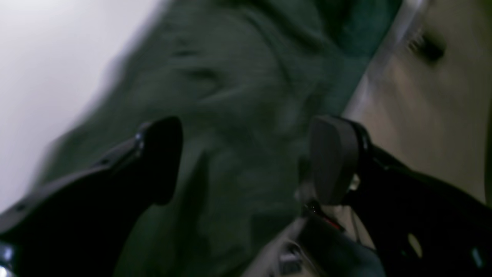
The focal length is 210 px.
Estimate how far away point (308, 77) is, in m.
0.163
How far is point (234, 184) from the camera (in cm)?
16.5
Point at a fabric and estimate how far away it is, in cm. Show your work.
Position in the image: (243, 65)
Edge pixels: (142, 42), (297, 171)
Size in the image = √((297 − 142)² + (171 − 42)²) = 202 px
Physical size ≈ 15.9 cm
Depth = focal length × physical size ÷ size in the image = 210 × 15.9 ÷ 202 = 16.5 cm
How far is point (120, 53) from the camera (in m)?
0.164
